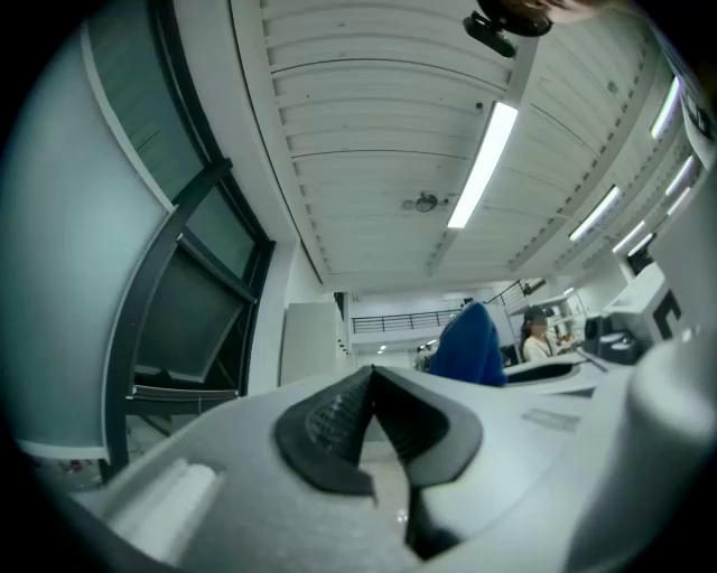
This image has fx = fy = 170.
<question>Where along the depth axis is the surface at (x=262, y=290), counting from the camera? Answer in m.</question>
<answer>Approx. 1.30 m.</answer>
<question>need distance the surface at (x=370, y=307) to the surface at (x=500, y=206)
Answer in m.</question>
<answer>Approx. 5.70 m.</answer>
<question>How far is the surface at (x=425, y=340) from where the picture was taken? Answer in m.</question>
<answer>Approx. 6.54 m.</answer>
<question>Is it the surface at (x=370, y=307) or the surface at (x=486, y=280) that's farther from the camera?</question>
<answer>The surface at (x=370, y=307).</answer>
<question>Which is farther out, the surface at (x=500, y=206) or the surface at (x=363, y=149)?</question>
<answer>The surface at (x=500, y=206).</answer>
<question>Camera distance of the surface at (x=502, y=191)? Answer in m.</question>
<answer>Approx. 1.41 m.</answer>
